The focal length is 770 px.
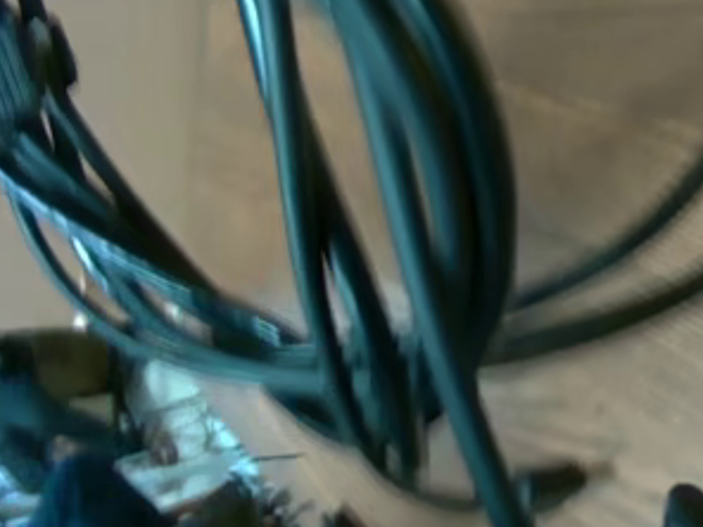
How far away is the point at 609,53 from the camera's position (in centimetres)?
38.1

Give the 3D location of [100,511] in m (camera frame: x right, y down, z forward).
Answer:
(-0.602, 0.610, 2.042)

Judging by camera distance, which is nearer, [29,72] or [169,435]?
[29,72]

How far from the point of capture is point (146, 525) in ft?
6.835

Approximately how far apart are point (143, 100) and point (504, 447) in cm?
59.1

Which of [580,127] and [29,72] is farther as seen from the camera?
[580,127]

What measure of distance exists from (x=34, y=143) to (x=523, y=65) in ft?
1.078

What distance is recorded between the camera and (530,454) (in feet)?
1.463

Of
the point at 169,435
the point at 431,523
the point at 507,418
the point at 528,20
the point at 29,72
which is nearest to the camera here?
the point at 29,72

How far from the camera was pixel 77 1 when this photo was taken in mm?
809

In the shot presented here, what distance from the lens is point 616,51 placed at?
1.234ft

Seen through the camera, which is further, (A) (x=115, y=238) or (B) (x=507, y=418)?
(B) (x=507, y=418)

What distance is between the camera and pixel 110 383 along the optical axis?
11.952ft

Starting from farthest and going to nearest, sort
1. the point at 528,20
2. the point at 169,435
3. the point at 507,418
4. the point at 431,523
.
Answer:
the point at 169,435 > the point at 431,523 > the point at 507,418 > the point at 528,20

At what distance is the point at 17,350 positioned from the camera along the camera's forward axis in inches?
135.83

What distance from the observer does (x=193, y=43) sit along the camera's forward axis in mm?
875

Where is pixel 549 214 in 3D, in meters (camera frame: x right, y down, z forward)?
(0.113, -0.027, 0.425)

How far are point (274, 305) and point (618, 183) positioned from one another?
1.382ft

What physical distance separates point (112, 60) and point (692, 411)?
2.303ft

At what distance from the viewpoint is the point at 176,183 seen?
3.038ft

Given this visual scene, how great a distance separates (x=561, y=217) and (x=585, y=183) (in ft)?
0.081

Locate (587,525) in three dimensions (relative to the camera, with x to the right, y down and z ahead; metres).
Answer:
(0.129, 0.144, 0.410)

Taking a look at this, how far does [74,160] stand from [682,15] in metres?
0.288
